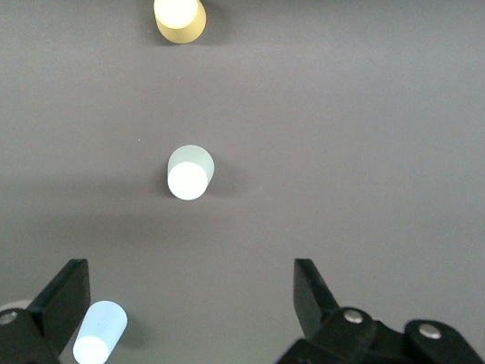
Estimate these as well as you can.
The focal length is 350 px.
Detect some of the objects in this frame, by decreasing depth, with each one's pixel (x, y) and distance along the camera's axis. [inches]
1. light blue cylinder: [104, 323], 22.6 in
2. light blue cylinder: [191, 168], 18.6 in

